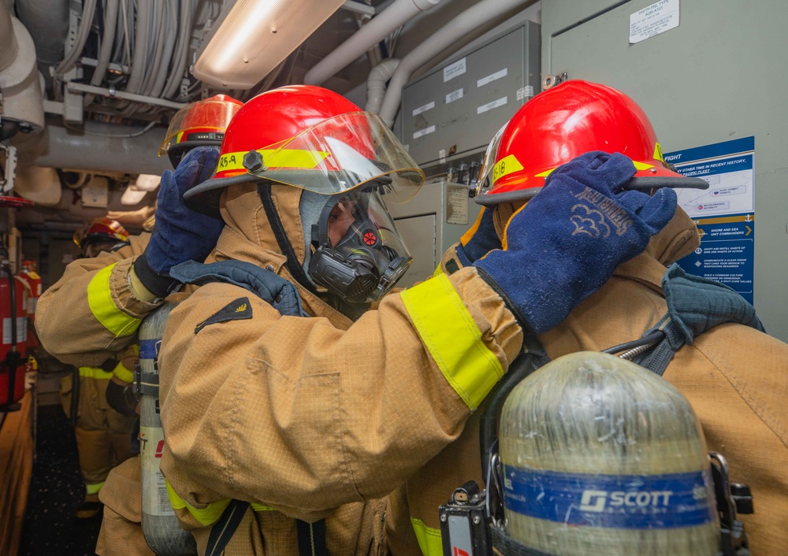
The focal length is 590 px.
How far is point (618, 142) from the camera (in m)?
0.985
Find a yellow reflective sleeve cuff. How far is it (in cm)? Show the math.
Position in the image: (452, 339)
Edge pixels: (421, 283), (485, 395)
Apparent size = sqrt((485 - 421)^2 + (395 - 283)^2) = 129 px
Physical size: about 17.6 cm
Distance = focal length * physical size / apparent size = 590 * 17.6 / 129 = 80.5 cm
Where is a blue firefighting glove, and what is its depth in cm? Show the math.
Position in the image: (573, 238)
Edge pixels: (505, 301), (634, 172)
Apparent size = sqrt((634 - 505)^2 + (301 - 172)^2) = 182 px
Physical size: about 25.5 cm
Distance = focal length * physical size / apparent size = 590 * 25.5 / 182 = 82.7 cm
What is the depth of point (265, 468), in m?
0.832
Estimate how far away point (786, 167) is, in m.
1.167
